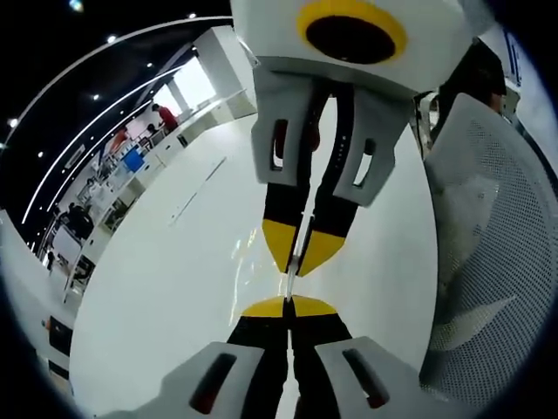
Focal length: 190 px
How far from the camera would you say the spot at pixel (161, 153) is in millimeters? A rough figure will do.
Looking through the camera, the spot at pixel (161, 153) is about 1987 mm away.

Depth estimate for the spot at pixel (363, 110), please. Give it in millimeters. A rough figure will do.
The spot at pixel (363, 110) sits 75 mm from the camera.

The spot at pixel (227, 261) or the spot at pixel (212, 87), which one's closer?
Depth-wise, of the spot at pixel (212, 87) and the spot at pixel (227, 261), the nearer is the spot at pixel (227, 261).

